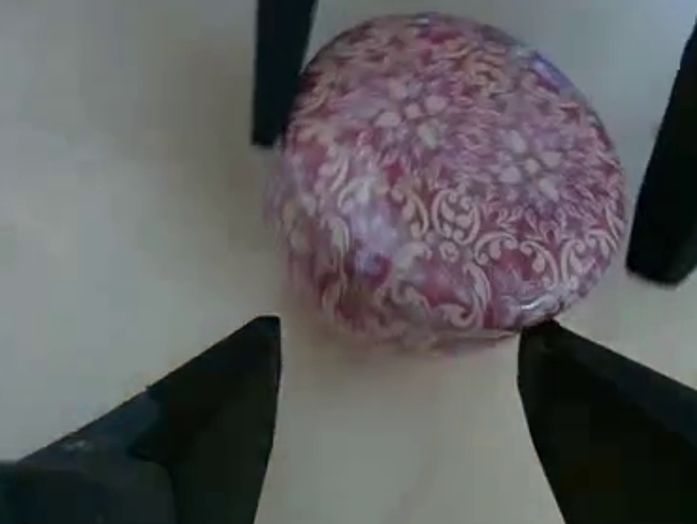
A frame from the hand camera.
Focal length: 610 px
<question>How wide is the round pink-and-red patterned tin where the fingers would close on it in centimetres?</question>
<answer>Roughly 6.2 cm.</answer>
